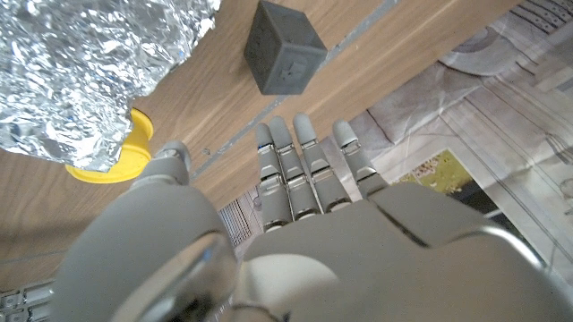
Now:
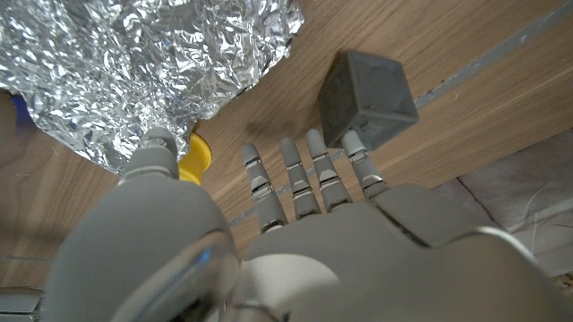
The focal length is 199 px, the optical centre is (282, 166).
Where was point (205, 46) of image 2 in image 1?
[127, 25]
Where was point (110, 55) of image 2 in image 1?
[20, 44]
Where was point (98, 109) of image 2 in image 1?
[17, 101]
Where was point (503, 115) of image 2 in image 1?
[391, 58]
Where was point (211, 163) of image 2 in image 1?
[154, 132]
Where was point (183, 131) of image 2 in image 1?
[124, 110]
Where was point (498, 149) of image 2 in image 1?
[391, 84]
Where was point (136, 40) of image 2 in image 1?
[47, 26]
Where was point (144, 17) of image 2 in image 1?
[51, 1]
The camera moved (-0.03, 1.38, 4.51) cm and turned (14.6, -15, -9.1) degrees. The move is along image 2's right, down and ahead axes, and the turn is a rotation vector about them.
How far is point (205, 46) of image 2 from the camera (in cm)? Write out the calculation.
In image 1: (127, 25)
Lens distortion: small, but non-square pixels can throw off triangulation
Estimated depth ≈ 14.3 cm
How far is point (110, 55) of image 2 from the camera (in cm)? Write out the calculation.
In image 1: (20, 44)
Lens distortion: small, but non-square pixels can throw off triangulation
Estimated depth ≈ 13.2 cm
